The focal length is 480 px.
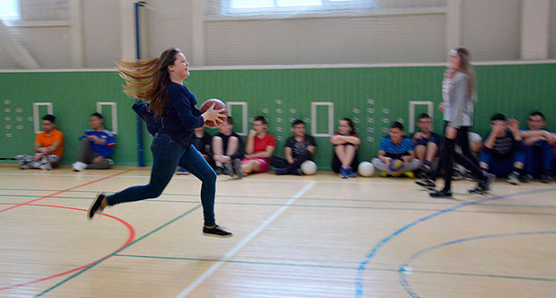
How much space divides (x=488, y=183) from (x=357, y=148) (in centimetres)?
258

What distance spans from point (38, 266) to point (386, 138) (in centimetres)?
579

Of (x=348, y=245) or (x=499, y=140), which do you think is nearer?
(x=348, y=245)

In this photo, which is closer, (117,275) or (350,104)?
(117,275)

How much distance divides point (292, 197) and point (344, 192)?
2.54 ft

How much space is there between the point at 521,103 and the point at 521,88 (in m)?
0.25

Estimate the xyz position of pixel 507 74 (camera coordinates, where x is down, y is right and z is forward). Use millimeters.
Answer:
(-1219, 3730, 7848)

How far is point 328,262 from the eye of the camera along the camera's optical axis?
3.61 meters

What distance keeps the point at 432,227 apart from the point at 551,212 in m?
1.61

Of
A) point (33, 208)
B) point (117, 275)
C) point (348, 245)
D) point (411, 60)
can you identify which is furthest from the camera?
point (411, 60)

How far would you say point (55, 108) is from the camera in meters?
9.67

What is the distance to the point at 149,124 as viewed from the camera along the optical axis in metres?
3.92

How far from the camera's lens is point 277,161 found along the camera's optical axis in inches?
330

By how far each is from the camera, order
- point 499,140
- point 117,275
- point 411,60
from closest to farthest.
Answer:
point 117,275 → point 499,140 → point 411,60

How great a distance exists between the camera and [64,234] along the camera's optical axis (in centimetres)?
450

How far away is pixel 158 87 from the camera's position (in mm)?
3707

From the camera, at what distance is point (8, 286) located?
3.19 metres

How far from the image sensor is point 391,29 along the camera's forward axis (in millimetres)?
8648

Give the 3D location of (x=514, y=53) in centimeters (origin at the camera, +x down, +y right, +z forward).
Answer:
(-163, 404, 824)

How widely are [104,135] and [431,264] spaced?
7357 mm

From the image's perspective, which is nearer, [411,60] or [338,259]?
[338,259]

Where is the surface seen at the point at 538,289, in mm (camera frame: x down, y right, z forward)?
(874, 1622, 3002)

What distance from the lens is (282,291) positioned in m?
3.07
